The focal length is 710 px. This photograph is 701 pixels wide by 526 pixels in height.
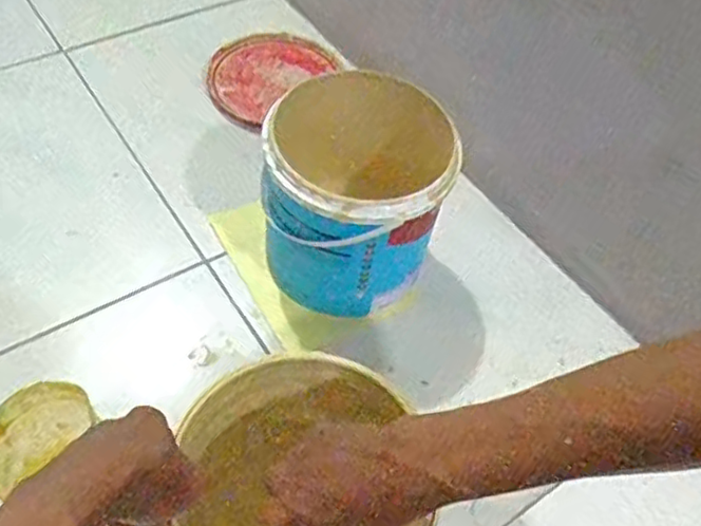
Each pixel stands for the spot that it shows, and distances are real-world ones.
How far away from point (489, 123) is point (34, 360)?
0.548 metres

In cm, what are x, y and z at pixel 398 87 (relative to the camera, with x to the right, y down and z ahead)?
(4.7, -17.3, 70.3)

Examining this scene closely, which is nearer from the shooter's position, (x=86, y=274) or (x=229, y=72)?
(x=86, y=274)

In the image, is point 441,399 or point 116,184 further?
point 116,184

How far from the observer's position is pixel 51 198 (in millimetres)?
822

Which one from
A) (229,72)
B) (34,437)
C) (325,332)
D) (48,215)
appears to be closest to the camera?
(34,437)

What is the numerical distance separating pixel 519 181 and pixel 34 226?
21.69 inches

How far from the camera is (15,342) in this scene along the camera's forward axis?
73.1 centimetres

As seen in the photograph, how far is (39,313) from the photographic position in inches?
29.56

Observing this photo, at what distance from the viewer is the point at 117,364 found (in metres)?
0.713

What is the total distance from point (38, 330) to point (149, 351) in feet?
0.403

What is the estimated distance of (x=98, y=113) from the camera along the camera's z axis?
0.881 m

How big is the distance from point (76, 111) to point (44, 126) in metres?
0.042

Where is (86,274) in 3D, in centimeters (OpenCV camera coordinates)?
(-28.7, 1.2, 77.6)

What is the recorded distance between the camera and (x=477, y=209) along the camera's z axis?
2.718 ft

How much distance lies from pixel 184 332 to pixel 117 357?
0.228 feet

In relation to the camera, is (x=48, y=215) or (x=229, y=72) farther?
(x=229, y=72)

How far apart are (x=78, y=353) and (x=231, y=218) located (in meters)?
0.212

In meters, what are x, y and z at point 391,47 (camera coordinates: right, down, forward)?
(0.056, -0.295, 0.975)

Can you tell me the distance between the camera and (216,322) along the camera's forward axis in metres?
0.737

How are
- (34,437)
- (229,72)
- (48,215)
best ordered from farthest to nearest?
(229,72), (48,215), (34,437)

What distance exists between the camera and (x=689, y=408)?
31.8 centimetres

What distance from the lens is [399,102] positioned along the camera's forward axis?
27.96 inches
